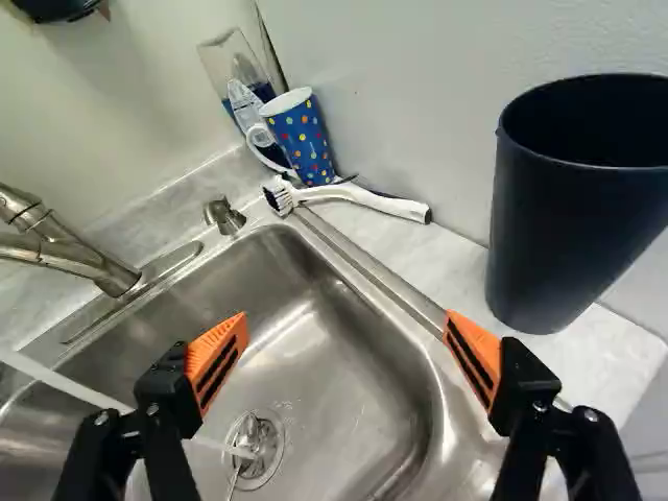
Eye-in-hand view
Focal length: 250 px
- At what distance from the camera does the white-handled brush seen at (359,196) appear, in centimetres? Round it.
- 37 cm.
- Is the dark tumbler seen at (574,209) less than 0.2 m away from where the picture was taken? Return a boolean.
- True
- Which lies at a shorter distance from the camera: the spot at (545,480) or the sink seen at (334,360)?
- The spot at (545,480).
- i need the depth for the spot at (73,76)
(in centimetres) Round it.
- 33 cm.
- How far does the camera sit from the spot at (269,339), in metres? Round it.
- 0.52 m.
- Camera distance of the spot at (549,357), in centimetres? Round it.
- 20 cm.
